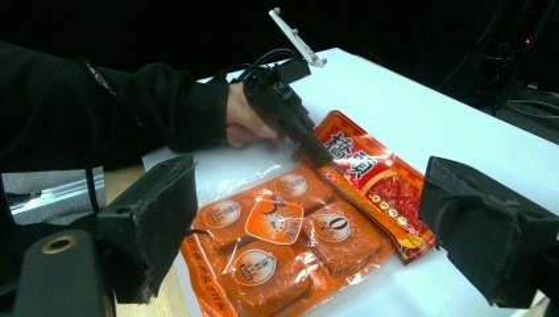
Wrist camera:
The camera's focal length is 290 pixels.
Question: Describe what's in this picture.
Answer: A person in a dark sleeve holds a black device over two orange and red packaged items on a white table, with black gripper jaws in the foreground.

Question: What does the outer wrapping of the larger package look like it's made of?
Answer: Clear plastic film

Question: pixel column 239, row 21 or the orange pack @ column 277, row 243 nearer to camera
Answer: The orange pack @ column 277, row 243.

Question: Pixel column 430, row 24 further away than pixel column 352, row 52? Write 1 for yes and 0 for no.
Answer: 0

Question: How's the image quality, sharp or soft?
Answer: A bit soft, with some glare

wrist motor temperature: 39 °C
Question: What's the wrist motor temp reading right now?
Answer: 39 °C

